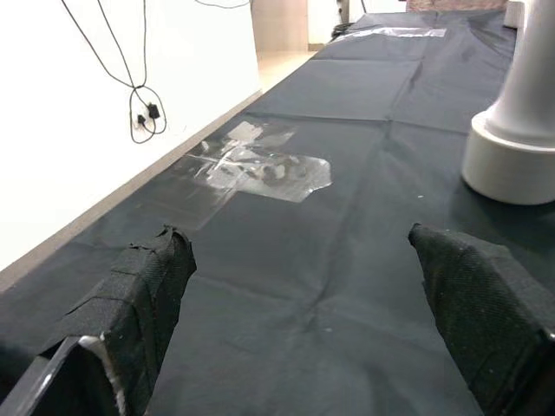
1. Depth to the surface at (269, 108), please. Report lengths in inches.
About 16.1 inches.
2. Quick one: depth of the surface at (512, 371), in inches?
About 2.6 inches.
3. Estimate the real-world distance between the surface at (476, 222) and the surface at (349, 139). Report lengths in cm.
About 14.3 centimetres.
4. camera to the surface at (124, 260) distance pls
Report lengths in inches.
About 3.0 inches.
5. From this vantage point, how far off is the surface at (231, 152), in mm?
About 338 millimetres.
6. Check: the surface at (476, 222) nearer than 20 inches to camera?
Yes.
